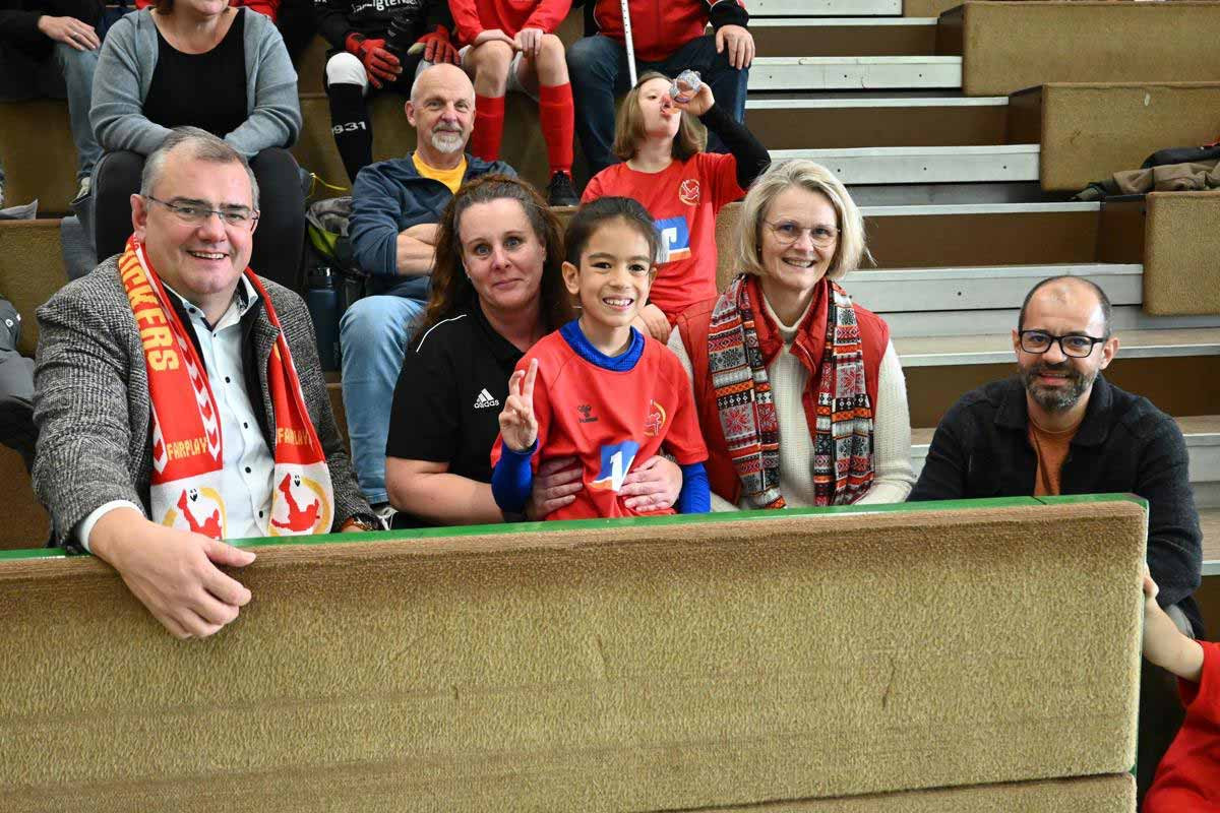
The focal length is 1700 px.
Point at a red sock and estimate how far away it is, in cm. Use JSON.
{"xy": [556, 126], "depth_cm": 334.7}
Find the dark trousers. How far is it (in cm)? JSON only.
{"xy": [270, 208], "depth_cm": 293.7}
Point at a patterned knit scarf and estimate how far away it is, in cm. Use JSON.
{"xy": [201, 423], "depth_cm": 211.9}
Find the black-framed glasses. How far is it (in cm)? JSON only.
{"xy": [205, 212], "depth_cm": 212.9}
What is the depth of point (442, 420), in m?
2.351
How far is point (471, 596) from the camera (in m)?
1.646
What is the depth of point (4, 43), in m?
3.409
